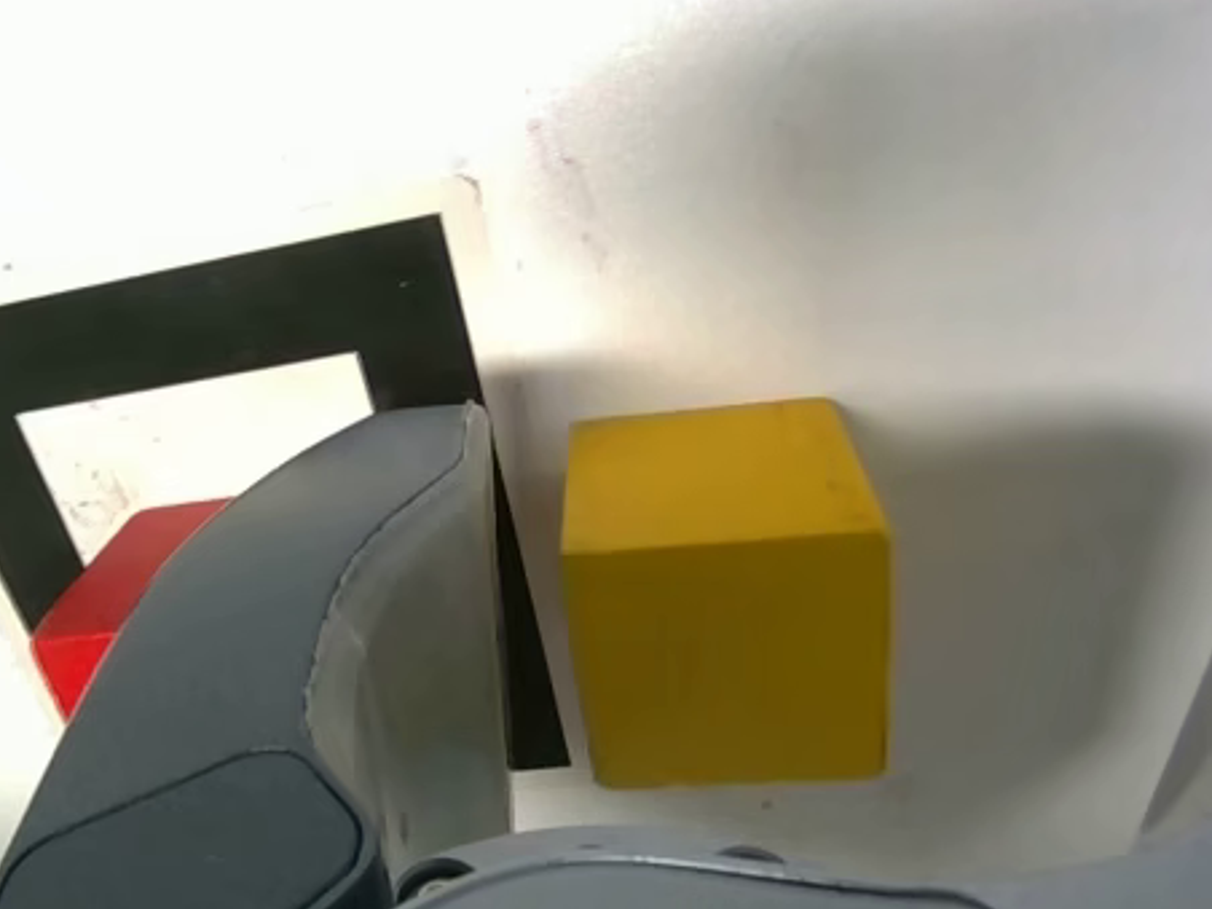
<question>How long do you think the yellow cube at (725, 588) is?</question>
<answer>5.5 centimetres</answer>
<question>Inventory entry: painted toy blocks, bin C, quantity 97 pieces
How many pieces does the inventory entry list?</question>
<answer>97 pieces</answer>
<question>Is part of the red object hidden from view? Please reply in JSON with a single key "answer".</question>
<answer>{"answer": "yes"}</answer>
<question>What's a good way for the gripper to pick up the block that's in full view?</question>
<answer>Grip it by two opposite sides.</answer>
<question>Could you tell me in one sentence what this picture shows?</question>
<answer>A close-up from a robot gripper shows a yellow block beside its grey finger, with a red block partly hidden behind the finger and a black square outline on a white surface.</answer>
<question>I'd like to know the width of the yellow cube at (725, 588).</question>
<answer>3.9 centimetres</answer>
